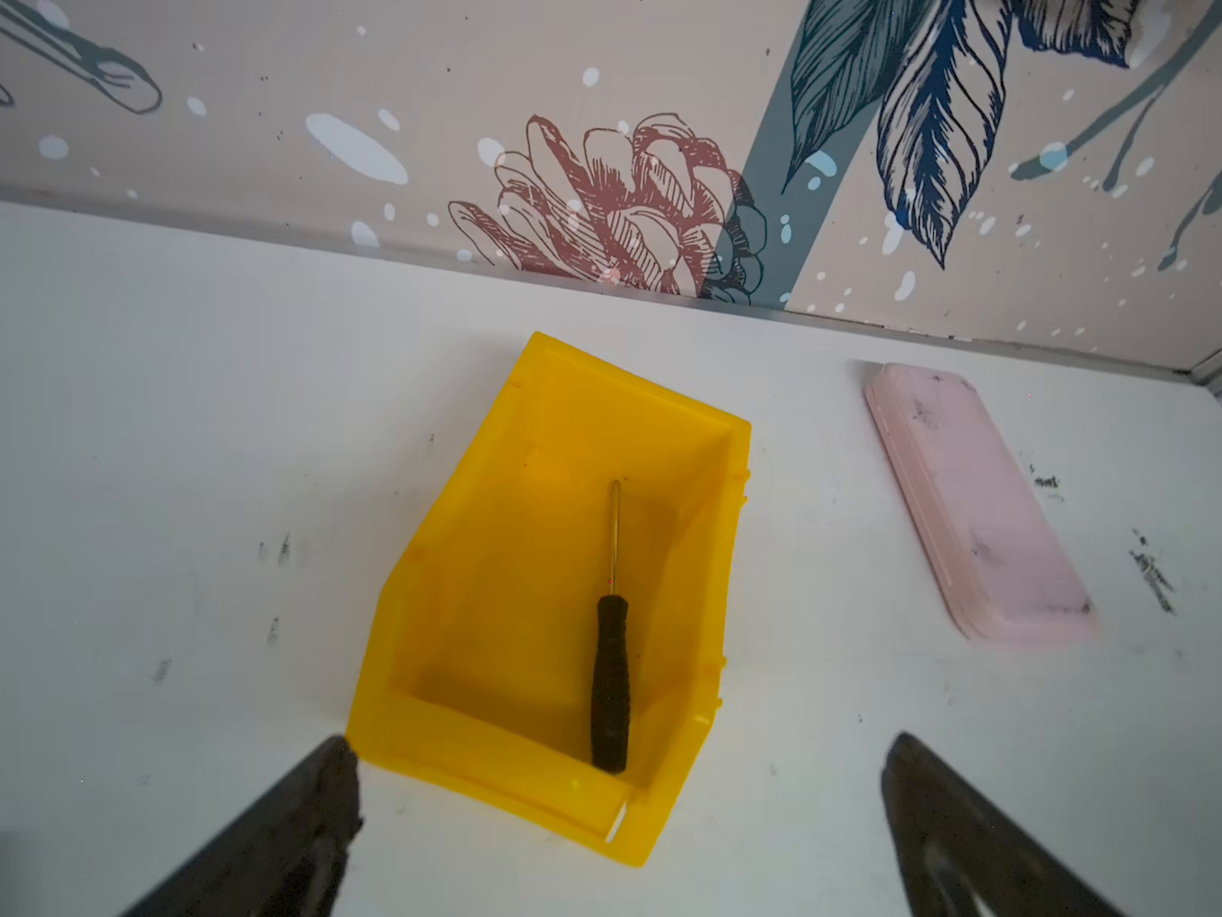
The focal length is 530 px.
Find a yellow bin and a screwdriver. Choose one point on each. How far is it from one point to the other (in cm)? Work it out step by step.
Yellow bin: pixel (475, 678), depth ≈ 24.3 cm
Screwdriver: pixel (611, 661), depth ≈ 24.6 cm
Offset across the image ≈ 6.3 cm
Depth offset = 24.6 − 24.3 = 0.3 cm
Total distance = √(offset across the image² + depth offset²) = √(6.3² + 0.3²) = 6.3 cm
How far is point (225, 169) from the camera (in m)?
0.365
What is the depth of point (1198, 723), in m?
0.333
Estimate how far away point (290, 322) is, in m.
0.329
